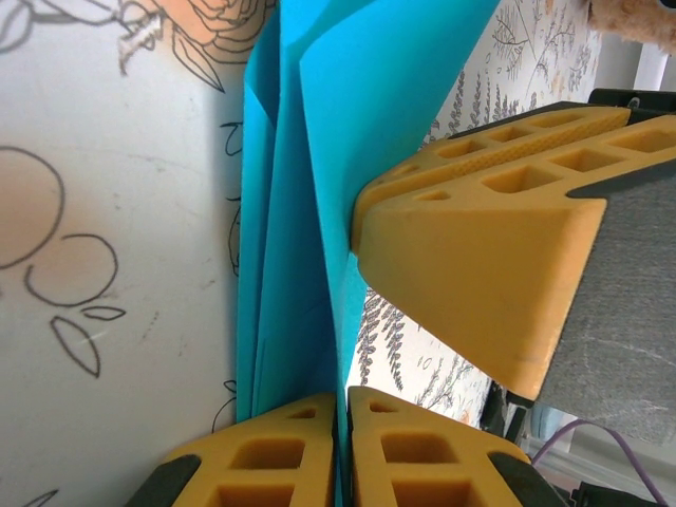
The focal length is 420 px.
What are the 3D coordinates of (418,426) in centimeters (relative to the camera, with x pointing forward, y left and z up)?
(7.2, -1.5, -3.0)

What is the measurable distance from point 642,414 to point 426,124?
0.07m

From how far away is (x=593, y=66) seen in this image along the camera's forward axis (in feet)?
1.33

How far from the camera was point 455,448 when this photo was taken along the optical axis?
0.06 meters

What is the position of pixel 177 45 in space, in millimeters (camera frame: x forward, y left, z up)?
(53, 20, 27)

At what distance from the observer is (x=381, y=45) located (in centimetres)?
7.6

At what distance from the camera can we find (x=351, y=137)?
3.13 inches

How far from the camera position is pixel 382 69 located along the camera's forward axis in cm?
8.0

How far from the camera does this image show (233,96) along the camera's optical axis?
2.44 inches

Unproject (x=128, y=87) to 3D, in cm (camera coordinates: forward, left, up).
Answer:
(4.9, 2.4, 2.0)

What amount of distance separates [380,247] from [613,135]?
1.89 inches

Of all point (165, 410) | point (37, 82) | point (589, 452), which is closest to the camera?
point (37, 82)

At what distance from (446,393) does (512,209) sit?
159 mm

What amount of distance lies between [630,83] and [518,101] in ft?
1.42

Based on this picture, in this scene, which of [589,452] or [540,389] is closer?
[540,389]

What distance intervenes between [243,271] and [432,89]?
0.06 m

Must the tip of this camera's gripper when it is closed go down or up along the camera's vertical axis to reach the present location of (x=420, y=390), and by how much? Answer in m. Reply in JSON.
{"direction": "down", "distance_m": 0.019}

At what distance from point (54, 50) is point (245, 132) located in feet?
0.08

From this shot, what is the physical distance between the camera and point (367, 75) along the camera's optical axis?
77mm

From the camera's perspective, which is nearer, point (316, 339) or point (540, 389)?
point (540, 389)

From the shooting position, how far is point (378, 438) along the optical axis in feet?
0.23

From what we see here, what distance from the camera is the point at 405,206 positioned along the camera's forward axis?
7.4 centimetres

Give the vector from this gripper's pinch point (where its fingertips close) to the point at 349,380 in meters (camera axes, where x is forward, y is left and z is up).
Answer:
(0.018, -0.002, 0.001)

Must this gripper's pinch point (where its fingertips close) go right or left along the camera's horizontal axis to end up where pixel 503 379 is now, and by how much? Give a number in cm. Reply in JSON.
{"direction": "right", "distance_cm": 2.6}

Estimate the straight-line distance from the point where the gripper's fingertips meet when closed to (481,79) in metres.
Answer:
0.12

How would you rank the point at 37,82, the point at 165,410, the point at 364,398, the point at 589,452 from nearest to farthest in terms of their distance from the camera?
the point at 37,82 → the point at 165,410 → the point at 364,398 → the point at 589,452

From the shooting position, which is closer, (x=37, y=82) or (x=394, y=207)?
(x=37, y=82)
